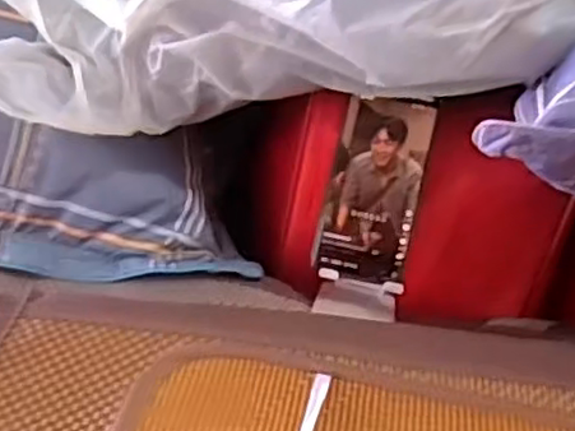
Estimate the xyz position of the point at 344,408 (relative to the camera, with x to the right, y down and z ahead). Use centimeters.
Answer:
(3.7, 12.5, 52.4)

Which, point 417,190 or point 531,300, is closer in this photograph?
point 417,190

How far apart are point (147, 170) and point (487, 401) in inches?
12.59

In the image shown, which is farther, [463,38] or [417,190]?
[417,190]

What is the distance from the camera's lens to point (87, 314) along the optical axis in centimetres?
58.0

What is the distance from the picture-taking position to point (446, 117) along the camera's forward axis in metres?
0.66

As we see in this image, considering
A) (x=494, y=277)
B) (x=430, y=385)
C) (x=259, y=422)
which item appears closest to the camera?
(x=259, y=422)

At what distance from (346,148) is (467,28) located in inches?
6.02

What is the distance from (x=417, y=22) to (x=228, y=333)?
24.7 centimetres

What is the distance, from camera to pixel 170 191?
67.8 cm

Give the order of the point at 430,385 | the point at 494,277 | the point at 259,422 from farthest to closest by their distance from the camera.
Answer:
the point at 494,277 > the point at 430,385 > the point at 259,422

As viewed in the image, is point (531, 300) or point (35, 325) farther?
point (531, 300)

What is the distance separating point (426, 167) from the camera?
0.66m

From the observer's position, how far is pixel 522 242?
71.6 cm

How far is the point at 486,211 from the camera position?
2.268ft

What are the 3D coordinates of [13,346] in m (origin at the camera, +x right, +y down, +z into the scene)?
(-0.189, 0.090, 0.547)

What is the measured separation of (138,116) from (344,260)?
0.20 meters

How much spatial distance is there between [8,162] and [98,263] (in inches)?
4.31

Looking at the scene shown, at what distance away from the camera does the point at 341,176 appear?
659mm

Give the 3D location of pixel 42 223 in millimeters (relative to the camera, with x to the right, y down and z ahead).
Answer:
(-199, 7, 651)

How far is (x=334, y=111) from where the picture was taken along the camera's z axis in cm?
67.0

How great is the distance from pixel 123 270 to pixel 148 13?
211 mm

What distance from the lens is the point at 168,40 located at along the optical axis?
1.982 feet
